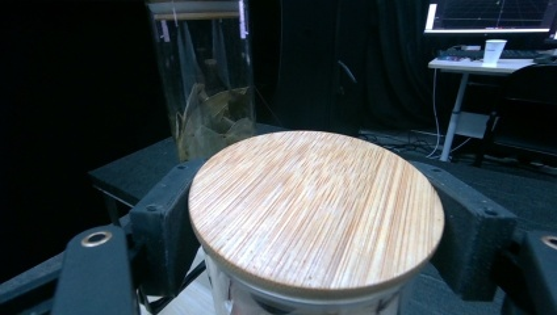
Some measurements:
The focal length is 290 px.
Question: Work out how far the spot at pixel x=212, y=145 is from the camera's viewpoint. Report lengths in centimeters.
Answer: 20 centimetres.

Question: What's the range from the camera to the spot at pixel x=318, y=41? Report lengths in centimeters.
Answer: 158 centimetres.

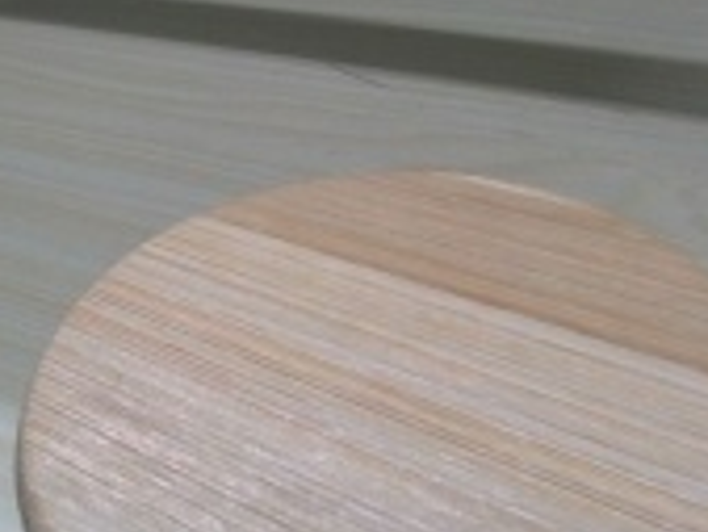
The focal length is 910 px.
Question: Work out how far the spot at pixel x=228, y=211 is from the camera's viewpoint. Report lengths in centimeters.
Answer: 9 centimetres.

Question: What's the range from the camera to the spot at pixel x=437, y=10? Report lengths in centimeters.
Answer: 38 centimetres.

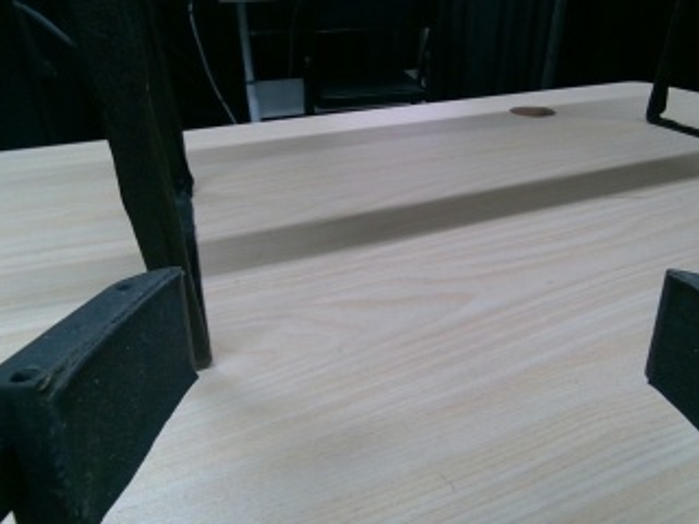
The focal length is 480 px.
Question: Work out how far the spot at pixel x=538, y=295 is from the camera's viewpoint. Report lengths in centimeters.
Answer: 22 centimetres.

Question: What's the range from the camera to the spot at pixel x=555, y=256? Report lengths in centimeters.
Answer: 25 centimetres.

